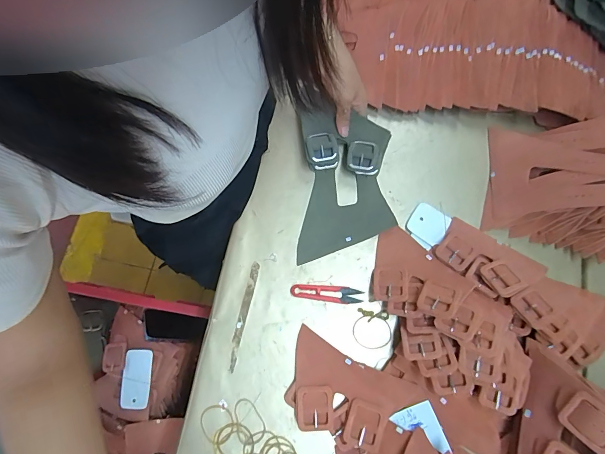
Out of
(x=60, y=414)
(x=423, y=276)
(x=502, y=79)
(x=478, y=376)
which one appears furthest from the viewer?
(x=502, y=79)

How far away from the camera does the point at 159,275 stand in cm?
117.7

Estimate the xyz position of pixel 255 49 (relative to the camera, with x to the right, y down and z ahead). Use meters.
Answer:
(-0.040, -0.152, 0.289)

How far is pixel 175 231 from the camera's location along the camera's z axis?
0.482 m

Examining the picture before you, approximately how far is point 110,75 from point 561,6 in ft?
2.210

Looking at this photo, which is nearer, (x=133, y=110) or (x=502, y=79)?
(x=133, y=110)

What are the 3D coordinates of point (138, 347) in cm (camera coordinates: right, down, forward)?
(-31.5, 23.1, 64.6)

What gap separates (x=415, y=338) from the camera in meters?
0.437

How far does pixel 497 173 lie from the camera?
20.72 inches

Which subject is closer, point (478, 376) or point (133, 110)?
point (133, 110)

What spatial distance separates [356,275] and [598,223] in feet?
1.102

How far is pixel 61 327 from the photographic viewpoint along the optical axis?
315 millimetres

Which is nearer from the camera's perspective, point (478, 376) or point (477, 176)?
point (478, 376)

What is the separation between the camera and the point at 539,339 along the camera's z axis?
1.451 feet

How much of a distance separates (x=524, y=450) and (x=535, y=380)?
0.082 meters

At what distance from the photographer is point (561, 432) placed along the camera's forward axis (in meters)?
0.382

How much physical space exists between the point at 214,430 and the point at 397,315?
0.282 m

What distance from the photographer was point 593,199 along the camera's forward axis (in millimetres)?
444

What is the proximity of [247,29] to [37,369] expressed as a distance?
1.131 ft

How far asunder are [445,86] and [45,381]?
61.9cm

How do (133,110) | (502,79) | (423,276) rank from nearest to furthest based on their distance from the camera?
1. (133,110)
2. (423,276)
3. (502,79)

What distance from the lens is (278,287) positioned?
0.481 meters

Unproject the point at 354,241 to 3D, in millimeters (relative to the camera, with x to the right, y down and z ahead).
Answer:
(78, 22, 501)
